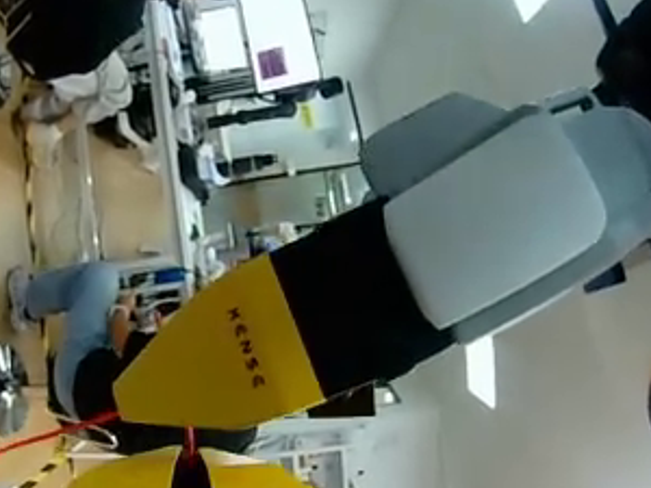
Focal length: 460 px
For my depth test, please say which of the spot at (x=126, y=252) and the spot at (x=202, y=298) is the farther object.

spot at (x=126, y=252)

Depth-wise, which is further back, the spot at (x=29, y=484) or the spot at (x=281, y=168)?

spot at (x=281, y=168)

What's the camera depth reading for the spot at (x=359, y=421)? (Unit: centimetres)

466

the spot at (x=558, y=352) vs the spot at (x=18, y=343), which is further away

spot at (x=558, y=352)

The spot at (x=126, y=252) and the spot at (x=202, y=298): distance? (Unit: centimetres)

334

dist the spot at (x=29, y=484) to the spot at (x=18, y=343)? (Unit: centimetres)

62

